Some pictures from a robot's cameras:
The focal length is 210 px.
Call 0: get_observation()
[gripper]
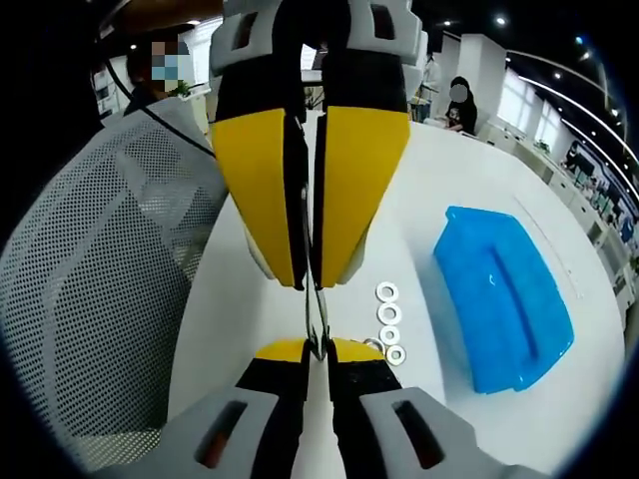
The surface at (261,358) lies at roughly 79 millimetres from the camera.
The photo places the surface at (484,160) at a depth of 449 millimetres.
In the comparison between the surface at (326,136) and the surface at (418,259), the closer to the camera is the surface at (326,136).
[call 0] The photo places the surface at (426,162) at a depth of 360 millimetres.
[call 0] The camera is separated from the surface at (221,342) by 130 millimetres.
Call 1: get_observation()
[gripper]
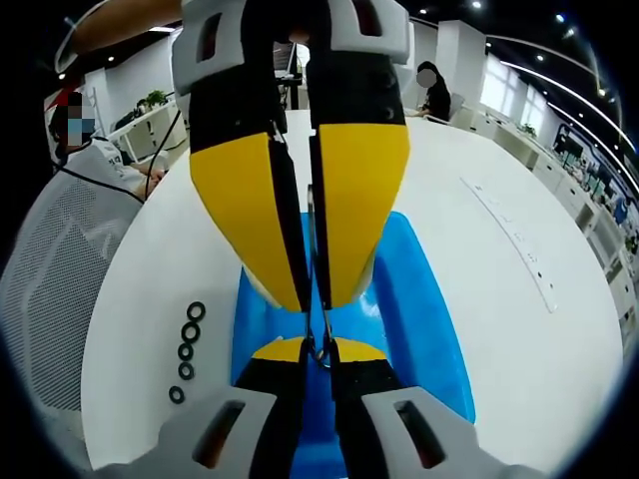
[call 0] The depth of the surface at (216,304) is 150 millimetres.
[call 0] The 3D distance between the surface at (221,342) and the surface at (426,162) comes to 432 millimetres.
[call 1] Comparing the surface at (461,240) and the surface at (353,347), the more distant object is the surface at (461,240).
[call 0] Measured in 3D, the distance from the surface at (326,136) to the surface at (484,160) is 663 millimetres.
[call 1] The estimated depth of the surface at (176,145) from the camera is 2467 millimetres.
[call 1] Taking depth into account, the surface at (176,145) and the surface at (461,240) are 3669 millimetres apart.
